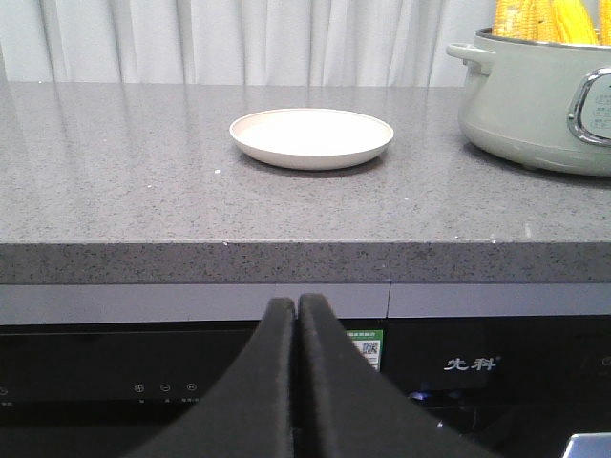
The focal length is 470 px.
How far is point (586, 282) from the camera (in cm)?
41.3
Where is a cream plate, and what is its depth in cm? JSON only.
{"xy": [304, 138], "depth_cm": 60.6}
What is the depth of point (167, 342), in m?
0.44
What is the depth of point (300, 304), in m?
0.11
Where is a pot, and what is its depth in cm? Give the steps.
Location: (536, 107)
Endpoints: (521, 163), (537, 42)
Apparent size = sqrt((537 - 521)^2 + (163 - 42)^2) = 122 px
Actual size ≈ 12.2 cm
Distance = focal length * actual size / apparent size = 470 * 12.2 / 122 = 47.0 cm
